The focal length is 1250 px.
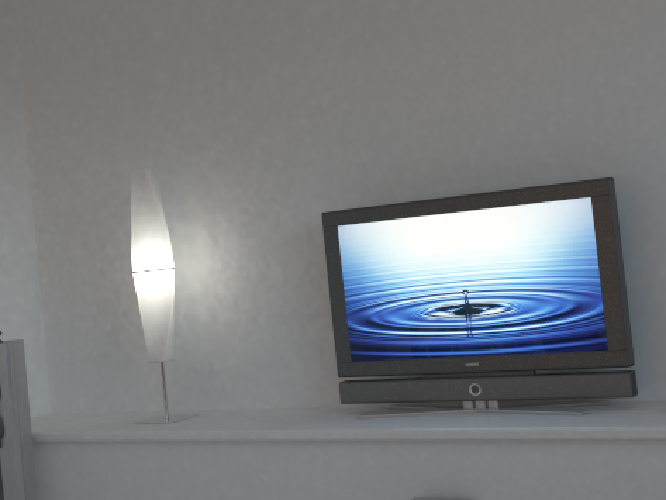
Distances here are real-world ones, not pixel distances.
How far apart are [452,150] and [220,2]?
1503 mm

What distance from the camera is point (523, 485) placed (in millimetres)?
4833

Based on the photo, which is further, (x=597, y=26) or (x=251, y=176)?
(x=251, y=176)

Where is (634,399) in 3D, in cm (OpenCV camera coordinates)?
(124, 61, 520)

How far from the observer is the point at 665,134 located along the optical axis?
16.6 ft

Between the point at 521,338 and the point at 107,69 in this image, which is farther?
the point at 107,69

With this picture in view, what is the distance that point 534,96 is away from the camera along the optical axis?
211 inches

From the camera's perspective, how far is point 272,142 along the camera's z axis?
240 inches

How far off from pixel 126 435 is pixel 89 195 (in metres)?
1.53

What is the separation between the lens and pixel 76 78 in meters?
6.76

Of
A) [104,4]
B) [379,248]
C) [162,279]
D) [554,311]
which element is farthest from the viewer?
[104,4]

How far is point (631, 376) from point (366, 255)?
4.19 ft

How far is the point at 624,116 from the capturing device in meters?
5.16

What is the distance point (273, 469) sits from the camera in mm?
5455

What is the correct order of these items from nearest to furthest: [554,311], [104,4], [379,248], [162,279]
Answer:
[554,311]
[379,248]
[162,279]
[104,4]

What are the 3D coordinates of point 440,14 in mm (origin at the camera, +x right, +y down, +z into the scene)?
(480, -1057, 5580)

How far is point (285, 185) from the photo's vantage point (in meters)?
6.07

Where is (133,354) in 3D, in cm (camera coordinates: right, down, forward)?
(-106, 55, 664)

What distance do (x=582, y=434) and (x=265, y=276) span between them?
80.4 inches

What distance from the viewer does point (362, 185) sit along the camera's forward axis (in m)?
5.84

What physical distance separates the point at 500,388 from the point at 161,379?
6.76ft

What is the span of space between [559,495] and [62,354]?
3212 millimetres

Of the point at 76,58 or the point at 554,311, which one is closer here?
the point at 554,311
